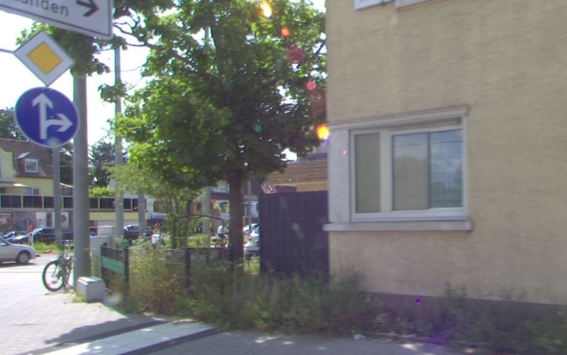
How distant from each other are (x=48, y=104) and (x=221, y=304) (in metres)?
3.48

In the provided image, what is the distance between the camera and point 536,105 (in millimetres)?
5954

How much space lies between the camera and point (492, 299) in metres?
5.97

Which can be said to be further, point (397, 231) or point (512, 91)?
point (397, 231)

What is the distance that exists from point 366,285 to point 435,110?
2538 mm

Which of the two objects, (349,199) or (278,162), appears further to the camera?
(278,162)

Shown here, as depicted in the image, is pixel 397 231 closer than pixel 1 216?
Yes

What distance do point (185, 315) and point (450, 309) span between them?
3.87 meters

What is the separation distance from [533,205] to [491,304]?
128 cm

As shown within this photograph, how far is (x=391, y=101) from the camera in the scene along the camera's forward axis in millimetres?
7210

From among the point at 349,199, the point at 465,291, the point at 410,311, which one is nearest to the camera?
the point at 465,291

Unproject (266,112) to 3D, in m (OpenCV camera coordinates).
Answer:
(-0.31, -1.24, 10.96)

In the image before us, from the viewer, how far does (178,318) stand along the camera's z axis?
7.62 m

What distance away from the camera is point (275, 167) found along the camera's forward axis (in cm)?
1073

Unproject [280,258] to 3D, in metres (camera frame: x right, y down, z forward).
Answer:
(-0.04, 1.29, 8.76)

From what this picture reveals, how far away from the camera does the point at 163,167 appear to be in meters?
11.0

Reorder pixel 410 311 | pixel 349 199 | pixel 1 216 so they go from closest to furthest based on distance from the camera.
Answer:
pixel 410 311
pixel 349 199
pixel 1 216

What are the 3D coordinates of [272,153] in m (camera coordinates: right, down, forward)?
(-0.19, -0.45, 11.01)

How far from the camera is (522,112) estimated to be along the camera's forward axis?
6.04 metres

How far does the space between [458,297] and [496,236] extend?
885 mm

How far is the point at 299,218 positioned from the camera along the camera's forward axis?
8.53m

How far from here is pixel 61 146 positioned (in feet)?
20.0

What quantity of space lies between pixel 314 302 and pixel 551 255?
2.88 metres
